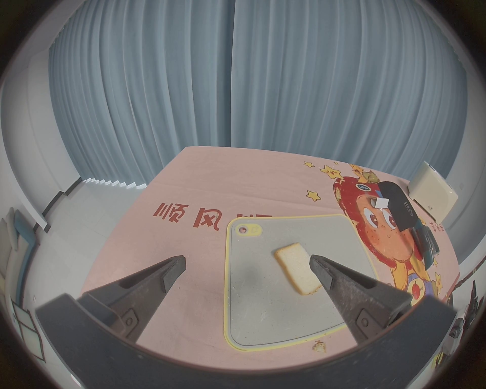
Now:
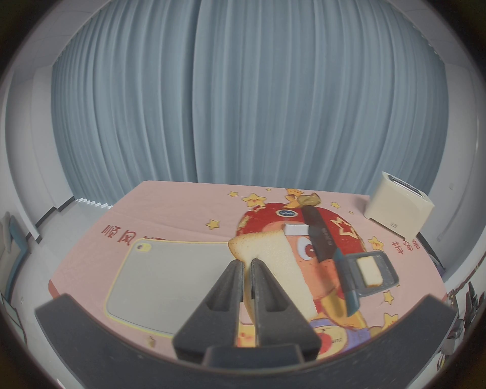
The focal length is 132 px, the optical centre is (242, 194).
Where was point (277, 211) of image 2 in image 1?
[356, 185]
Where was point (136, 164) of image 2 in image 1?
[155, 133]
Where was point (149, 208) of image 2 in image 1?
[218, 177]
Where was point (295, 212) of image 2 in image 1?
[368, 187]
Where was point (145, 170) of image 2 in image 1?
[166, 141]
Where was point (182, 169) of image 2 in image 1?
[210, 136]
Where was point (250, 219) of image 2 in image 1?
[341, 191]
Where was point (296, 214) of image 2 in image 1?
[370, 189]
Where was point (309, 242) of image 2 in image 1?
[389, 214]
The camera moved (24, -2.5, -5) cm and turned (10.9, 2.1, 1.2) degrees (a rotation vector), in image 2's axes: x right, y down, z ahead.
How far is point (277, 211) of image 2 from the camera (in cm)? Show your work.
Match in image 1: (356, 185)
Lens distortion: too large to triangulate
Depth by eye ≈ 40.1 cm
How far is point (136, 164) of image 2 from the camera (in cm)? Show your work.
Match in image 1: (155, 133)
Lens distortion: too large to triangulate
Depth by eye ≈ 105.5 cm
